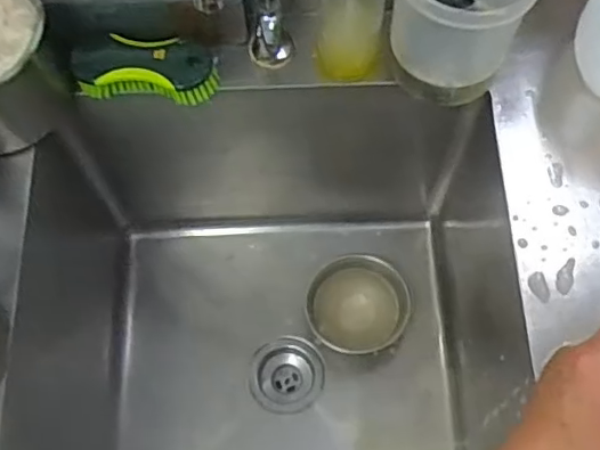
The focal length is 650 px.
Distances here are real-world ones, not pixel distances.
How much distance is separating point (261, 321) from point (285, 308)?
0.154ft

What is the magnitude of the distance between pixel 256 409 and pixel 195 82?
0.502 meters

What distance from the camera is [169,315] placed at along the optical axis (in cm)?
103.0

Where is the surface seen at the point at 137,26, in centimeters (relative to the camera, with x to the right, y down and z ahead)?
(-17.7, -21.5, 74.3)

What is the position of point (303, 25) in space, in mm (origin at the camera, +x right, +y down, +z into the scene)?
(5, -229, 780)

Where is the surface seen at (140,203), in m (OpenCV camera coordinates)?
(-0.243, -0.032, 1.018)

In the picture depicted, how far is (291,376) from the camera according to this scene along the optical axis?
3.294 ft

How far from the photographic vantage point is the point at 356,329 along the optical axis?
0.981m

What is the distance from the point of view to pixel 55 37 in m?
0.722

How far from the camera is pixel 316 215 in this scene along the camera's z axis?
1.113 m

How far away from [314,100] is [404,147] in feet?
0.517

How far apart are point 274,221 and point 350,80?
1.234 ft

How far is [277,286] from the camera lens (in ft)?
3.572

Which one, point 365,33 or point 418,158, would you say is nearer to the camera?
point 365,33

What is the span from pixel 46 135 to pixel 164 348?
378 mm

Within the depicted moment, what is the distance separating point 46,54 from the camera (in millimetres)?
714

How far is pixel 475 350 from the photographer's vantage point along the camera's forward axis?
3.133 ft

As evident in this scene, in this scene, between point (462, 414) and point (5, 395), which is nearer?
point (5, 395)

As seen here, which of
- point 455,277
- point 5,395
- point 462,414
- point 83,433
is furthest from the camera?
point 455,277

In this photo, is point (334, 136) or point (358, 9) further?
point (334, 136)

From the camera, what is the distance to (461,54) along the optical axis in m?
0.704

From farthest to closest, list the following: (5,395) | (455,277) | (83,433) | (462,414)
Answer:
(455,277), (462,414), (83,433), (5,395)

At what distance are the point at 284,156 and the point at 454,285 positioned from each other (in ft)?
1.104
